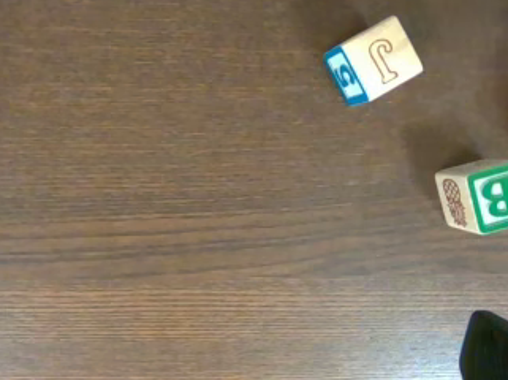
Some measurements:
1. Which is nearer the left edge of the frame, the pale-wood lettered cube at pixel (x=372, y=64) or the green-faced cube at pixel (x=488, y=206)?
the pale-wood lettered cube
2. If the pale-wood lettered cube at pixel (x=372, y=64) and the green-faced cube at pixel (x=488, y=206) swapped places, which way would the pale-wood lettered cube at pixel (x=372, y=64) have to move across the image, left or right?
right
